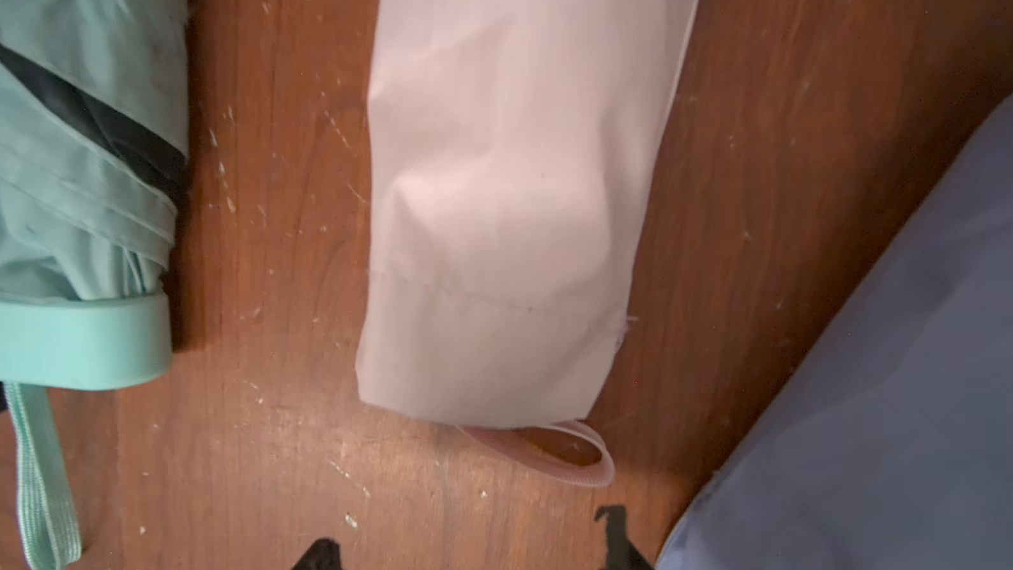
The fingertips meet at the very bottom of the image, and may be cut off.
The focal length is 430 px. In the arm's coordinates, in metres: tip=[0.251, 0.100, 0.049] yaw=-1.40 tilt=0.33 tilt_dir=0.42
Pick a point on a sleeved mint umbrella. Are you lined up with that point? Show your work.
Sleeved mint umbrella: at (37, 32)
Spot straight below the gripper: (492, 473)
Offset right in the image: about -0.100 m
Offset up in the image: about 0.109 m
Image right, in the arm's axes = (cos(yaw), sin(yaw)) = (cos(-1.40), sin(-1.40)) = (0.170, -0.985)
Image up, in the arm's axes = (-sin(yaw), cos(yaw)) = (0.985, 0.170)
Move = offset right * image right + offset up * image up = -0.100 * (0.170, -0.985) + 0.109 * (0.985, 0.170) = (0.090, 0.117) m
Goal = tip + move = (0.251, 0.100) + (0.090, 0.117) = (0.341, 0.217) m
Distance to move = sqrt(0.090^2 + 0.117^2) = 0.148 m
Lined up (within 0.02 m)? 0.148 >= 0.02, so no
